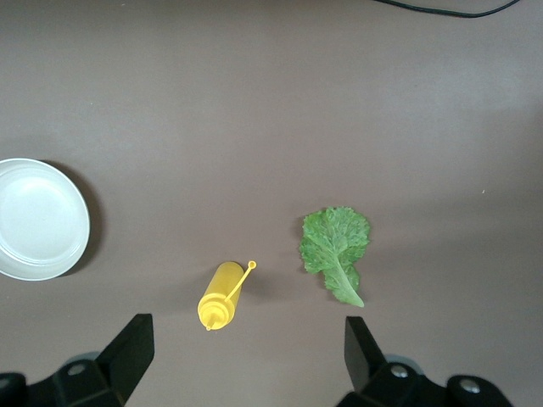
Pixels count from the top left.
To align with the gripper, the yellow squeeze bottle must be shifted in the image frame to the right.
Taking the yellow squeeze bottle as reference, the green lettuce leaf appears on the right side in the photo.
